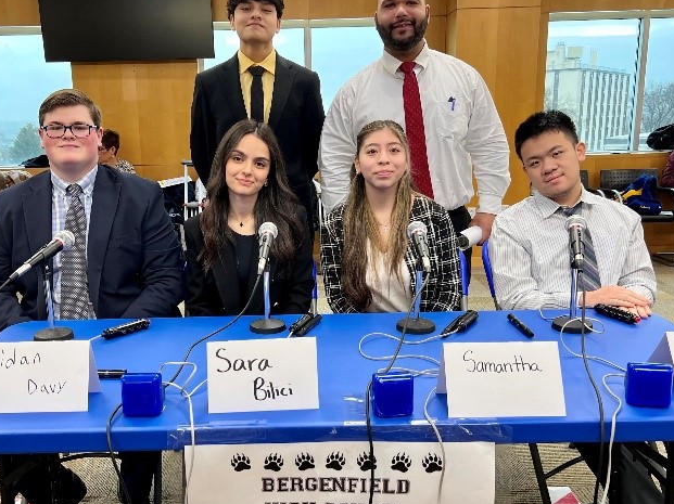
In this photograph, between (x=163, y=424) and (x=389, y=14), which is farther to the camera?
(x=389, y=14)

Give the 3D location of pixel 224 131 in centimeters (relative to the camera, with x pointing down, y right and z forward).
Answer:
(-54, -51, 274)

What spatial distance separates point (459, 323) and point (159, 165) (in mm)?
5248

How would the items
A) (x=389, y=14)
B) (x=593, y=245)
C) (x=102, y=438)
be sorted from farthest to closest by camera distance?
1. (x=389, y=14)
2. (x=593, y=245)
3. (x=102, y=438)

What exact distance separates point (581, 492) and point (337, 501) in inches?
55.2

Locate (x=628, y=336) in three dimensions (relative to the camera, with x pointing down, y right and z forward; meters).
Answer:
(0.21, 0.70, 1.53)

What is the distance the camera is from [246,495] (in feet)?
3.61

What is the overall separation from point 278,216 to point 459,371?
1055 mm

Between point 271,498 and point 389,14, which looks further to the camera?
point 389,14

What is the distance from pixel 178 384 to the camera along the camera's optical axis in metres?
1.26

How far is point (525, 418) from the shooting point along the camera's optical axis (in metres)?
1.11

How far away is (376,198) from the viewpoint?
2.03 meters

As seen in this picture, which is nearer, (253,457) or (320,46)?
(253,457)

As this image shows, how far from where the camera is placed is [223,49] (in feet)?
21.0

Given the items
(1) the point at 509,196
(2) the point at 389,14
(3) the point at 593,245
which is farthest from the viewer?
(1) the point at 509,196

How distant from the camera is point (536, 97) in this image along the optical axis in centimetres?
630

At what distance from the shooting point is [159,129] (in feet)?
20.2

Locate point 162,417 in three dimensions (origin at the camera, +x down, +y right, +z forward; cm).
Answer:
(31, -32, 111)

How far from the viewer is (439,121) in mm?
2660

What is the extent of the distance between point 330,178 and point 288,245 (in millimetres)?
724

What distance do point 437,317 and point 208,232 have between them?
776 millimetres

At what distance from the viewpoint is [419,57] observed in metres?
2.66

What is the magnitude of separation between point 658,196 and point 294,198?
5410mm
